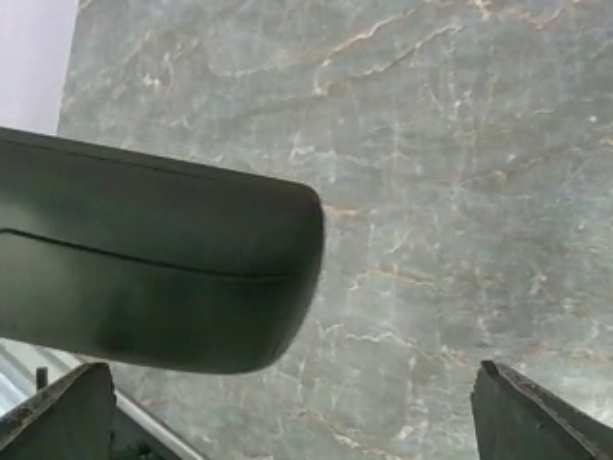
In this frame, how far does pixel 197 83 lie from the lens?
512 mm

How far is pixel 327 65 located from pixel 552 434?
0.347 metres

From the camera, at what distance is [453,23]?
0.372 meters

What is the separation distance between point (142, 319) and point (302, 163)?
0.971ft

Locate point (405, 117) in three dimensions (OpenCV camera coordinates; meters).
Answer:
(0.051, -0.057, 0.388)

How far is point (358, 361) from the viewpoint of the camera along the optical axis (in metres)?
0.397

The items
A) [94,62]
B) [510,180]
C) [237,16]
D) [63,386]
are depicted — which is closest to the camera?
[63,386]

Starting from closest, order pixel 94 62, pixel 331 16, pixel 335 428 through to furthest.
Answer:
pixel 335 428 < pixel 331 16 < pixel 94 62

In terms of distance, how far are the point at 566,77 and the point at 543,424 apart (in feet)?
0.826

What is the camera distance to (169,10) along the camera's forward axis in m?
0.542

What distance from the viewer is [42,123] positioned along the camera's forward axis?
2.220ft

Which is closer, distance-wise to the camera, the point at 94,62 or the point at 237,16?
the point at 237,16

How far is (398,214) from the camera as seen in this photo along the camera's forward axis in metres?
0.386

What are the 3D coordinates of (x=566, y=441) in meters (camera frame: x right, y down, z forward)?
(0.036, 0.029, 0.100)

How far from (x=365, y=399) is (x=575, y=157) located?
0.162 meters

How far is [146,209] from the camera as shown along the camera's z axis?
0.144 m

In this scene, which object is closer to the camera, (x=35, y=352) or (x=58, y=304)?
(x=58, y=304)

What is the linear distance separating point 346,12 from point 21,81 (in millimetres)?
375

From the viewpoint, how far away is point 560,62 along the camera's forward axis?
33.2 centimetres

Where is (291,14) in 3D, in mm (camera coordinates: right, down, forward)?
(-9, -127, 454)

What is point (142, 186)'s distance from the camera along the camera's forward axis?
0.479ft

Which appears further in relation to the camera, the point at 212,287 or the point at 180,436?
the point at 180,436

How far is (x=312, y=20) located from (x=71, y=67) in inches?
10.98
